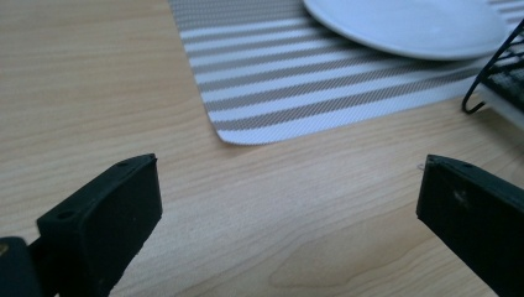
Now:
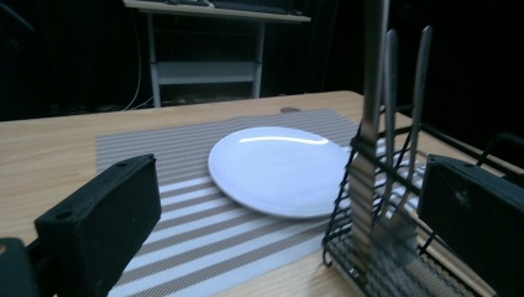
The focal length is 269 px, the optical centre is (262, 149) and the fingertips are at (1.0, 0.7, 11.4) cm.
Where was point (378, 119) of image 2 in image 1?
out of view
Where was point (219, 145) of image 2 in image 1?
out of view
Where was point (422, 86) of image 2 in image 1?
out of view
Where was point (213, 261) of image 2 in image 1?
[327, 97]
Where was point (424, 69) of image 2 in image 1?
out of view
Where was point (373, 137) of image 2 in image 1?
out of view
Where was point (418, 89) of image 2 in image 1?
out of view
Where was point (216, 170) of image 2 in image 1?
[320, 8]
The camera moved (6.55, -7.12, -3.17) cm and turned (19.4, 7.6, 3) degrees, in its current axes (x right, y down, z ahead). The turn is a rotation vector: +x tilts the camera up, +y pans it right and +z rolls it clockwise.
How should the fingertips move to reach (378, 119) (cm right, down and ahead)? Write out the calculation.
Same point in image 1: out of view, so can't triangulate
Depth by eye ≈ 17.4 cm
Right of the camera = (x − centre x) × depth / focal length = (378 − 262) × 17.4 / 269 = 7.5 cm
Down from the camera = (y − centre y) × depth / focal length = (119 − 149) × 17.4 / 269 = -1.9 cm
Offset = (right, down, depth) − fingertips = (7.5, -1.9, 17.4) − (1.0, 0.7, 11.4) = (6.5, -2.6, 6.0) cm
Is that point where the fingertips would close? no
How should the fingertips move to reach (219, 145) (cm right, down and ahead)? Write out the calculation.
Same point in image 1: out of view, so can't triangulate
Depth by eye ≈ 37.4 cm
Right of the camera = (x − centre x) × depth / focal length = (219 − 262) × 37.4 / 269 = -6.0 cm
Down from the camera = (y − centre y) × depth / focal length = (145 − 149) × 37.4 / 269 = -0.6 cm
Offset = (right, down, depth) − fingertips = (-6.0, -0.6, 37.4) − (1.0, 0.7, 11.4) = (-7.0, -1.3, 26.0) cm
Is that point where the fingertips would close? no
